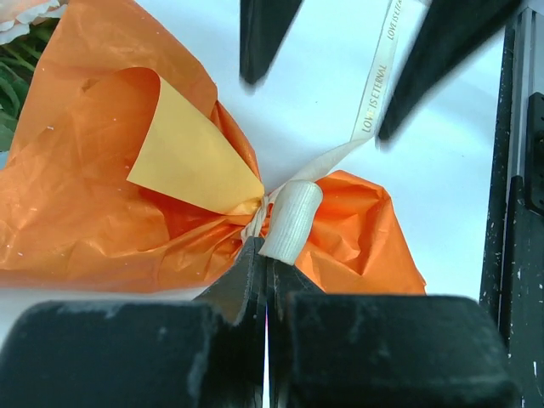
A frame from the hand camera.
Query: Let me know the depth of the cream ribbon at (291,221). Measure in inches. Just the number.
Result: 4.2
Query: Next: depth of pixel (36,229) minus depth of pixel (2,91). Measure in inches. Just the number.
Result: -1.8
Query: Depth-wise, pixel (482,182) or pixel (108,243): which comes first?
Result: pixel (108,243)
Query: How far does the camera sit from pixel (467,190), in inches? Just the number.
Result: 15.2
